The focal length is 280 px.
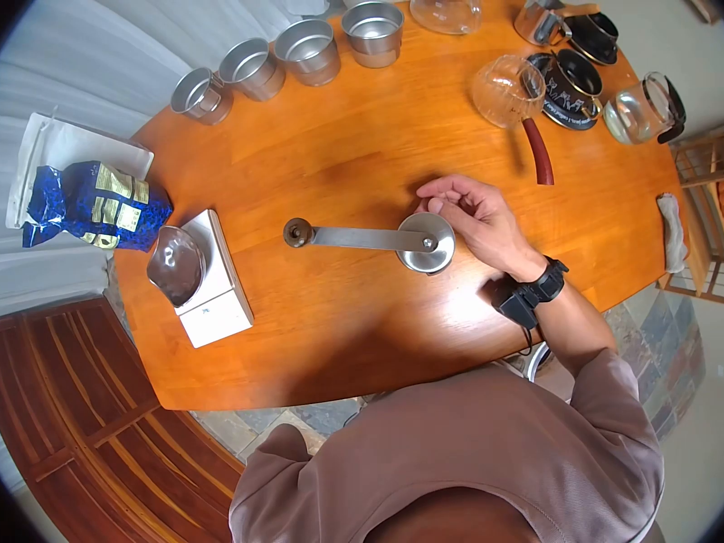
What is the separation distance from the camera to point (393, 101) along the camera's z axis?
327 mm

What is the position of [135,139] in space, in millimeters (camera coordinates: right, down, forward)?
(-477, -270, 386)

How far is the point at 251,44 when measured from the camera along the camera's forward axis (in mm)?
265

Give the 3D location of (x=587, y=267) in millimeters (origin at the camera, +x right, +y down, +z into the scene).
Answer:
(327, -3, 307)

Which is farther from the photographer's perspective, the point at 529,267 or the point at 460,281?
the point at 460,281

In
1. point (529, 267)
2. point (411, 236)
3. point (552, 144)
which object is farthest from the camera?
point (552, 144)

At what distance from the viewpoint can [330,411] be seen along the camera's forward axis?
1179 millimetres

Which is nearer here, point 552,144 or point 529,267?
point 529,267

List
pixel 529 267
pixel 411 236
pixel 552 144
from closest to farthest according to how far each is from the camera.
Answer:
pixel 411 236
pixel 529 267
pixel 552 144

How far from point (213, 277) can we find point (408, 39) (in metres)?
0.455

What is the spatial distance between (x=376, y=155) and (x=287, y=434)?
15.36 inches

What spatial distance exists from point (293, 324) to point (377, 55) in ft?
1.304

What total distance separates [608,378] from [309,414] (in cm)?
124.6

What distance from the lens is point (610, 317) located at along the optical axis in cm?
91.9

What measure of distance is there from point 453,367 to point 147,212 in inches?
20.27

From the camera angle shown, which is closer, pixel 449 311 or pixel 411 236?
pixel 411 236

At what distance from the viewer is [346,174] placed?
0.348 m

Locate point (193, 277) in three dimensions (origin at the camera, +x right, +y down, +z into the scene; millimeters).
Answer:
(-243, 11, 349)

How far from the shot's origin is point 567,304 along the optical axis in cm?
26.0

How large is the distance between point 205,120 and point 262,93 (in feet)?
0.323

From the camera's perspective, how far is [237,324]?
0.364m

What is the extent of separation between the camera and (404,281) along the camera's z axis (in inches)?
13.69

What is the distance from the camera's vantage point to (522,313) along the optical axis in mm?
290
